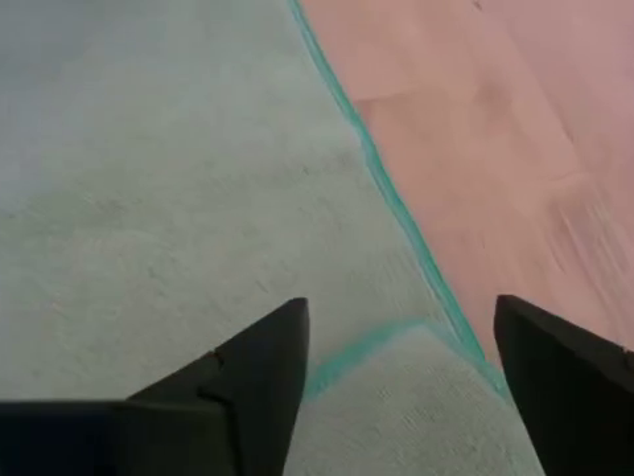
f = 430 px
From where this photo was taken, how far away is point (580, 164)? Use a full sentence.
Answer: From the lens, point (580, 164) is about 18.3 centimeters away.
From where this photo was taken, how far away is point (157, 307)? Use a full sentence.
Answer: From the lens, point (157, 307) is about 14.3 centimeters away.
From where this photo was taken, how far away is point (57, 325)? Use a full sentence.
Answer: From the lens, point (57, 325) is about 13.8 centimeters away.
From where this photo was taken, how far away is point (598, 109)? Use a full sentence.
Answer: From the lens, point (598, 109) is about 19.7 centimeters away.
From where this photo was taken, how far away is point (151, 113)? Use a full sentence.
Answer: From the lens, point (151, 113) is about 17.2 centimeters away.
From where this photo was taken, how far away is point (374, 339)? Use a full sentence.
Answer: From the lens, point (374, 339) is about 14.4 centimeters away.
